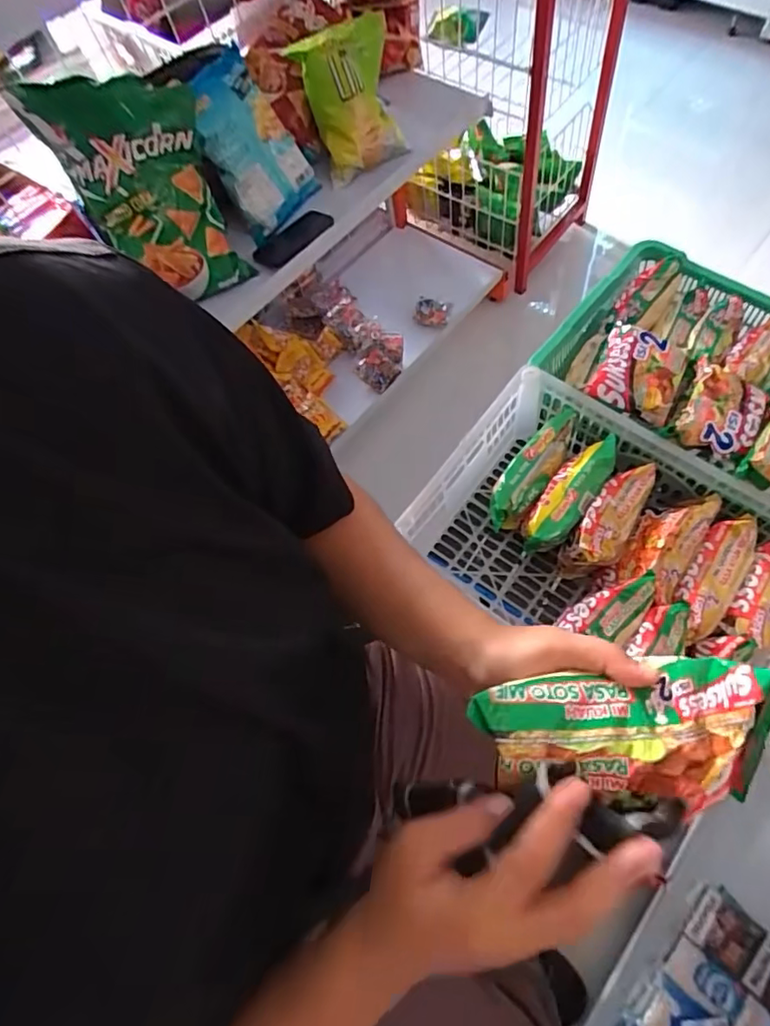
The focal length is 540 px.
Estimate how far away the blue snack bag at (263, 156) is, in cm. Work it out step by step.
Edges: (199, 70), (293, 217)
Real size ≈ 28.6 cm
Size in the image = √((293 - 199)² + (217 - 70)²) = 174 px
Distance from the camera = focal length · real size / size in the image = 540 · 28.6 / 174 = 88.8 cm
